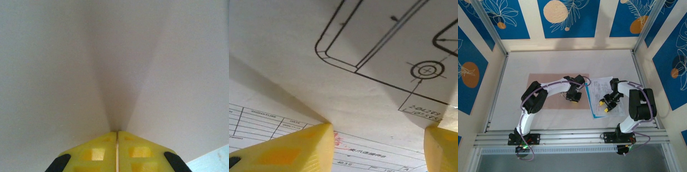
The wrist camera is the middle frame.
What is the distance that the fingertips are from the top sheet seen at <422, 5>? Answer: 2.5 in
